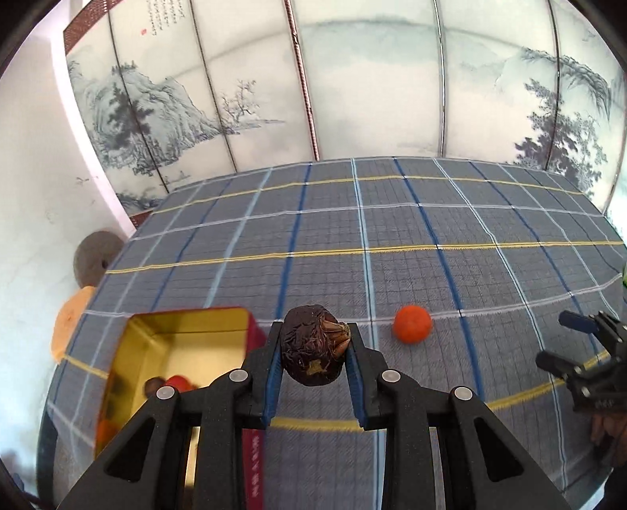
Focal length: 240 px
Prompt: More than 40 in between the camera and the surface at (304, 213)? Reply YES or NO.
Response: NO

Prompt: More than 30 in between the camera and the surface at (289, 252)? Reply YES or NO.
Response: NO

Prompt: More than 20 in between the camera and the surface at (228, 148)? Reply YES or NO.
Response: YES

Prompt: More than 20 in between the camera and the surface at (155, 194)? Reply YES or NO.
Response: YES

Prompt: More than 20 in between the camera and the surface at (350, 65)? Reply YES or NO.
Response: YES

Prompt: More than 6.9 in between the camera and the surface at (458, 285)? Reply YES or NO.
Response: YES

